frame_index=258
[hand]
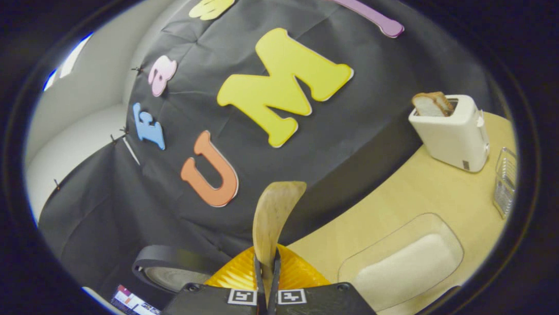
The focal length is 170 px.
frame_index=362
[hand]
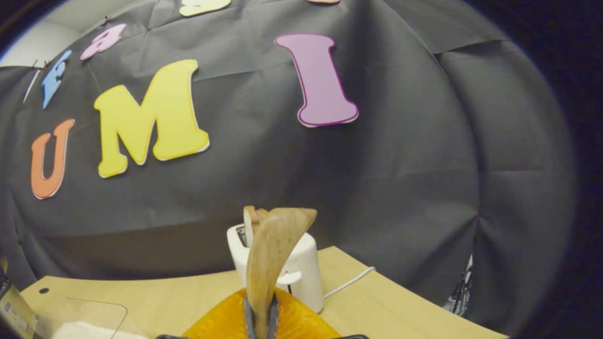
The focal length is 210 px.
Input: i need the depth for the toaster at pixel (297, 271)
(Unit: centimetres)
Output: about 24.1 cm
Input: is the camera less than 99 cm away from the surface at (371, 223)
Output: yes
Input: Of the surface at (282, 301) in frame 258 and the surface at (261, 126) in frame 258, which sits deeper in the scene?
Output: the surface at (261, 126) in frame 258
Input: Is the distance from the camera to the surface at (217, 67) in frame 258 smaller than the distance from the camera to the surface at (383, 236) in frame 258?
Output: no
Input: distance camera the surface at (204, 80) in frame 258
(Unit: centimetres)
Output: about 53.9 cm
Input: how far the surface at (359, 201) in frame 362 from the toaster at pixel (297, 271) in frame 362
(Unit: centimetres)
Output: about 34.2 cm
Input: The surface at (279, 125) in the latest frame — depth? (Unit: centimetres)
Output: about 47.4 cm
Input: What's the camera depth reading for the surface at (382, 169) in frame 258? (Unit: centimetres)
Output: about 49.6 cm
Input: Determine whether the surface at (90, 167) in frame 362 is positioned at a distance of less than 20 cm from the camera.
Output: no
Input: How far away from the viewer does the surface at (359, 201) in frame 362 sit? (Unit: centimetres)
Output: about 54.1 cm
